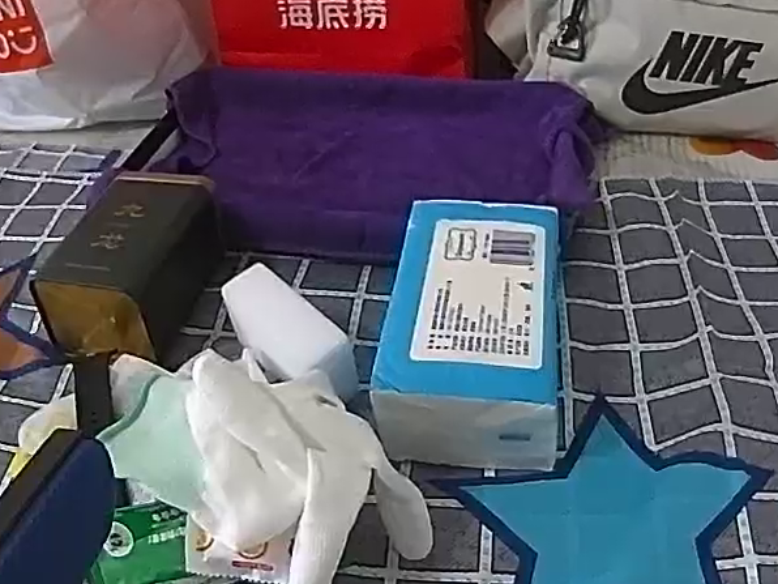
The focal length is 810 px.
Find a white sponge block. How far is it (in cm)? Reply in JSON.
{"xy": [283, 329], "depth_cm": 40.9}
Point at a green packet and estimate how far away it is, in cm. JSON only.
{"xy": [139, 576], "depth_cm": 31.6}
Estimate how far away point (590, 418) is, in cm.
42.4
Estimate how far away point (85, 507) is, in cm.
9.6
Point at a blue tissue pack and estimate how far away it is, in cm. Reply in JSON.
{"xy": [465, 388], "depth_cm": 36.9}
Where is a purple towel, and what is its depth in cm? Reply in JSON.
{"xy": [320, 163], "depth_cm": 63.3}
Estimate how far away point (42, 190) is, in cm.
60.5
